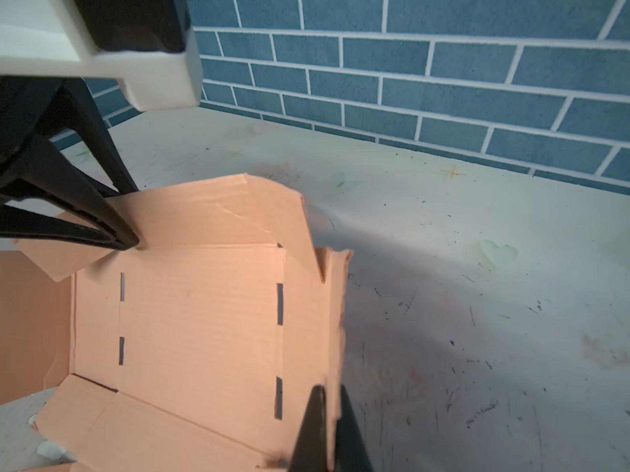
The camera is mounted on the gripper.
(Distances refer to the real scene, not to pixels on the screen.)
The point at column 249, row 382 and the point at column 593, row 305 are 28 centimetres apart.
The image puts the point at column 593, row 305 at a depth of 21 centimetres.
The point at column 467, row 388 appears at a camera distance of 18 centimetres.
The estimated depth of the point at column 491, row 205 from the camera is 31 centimetres.
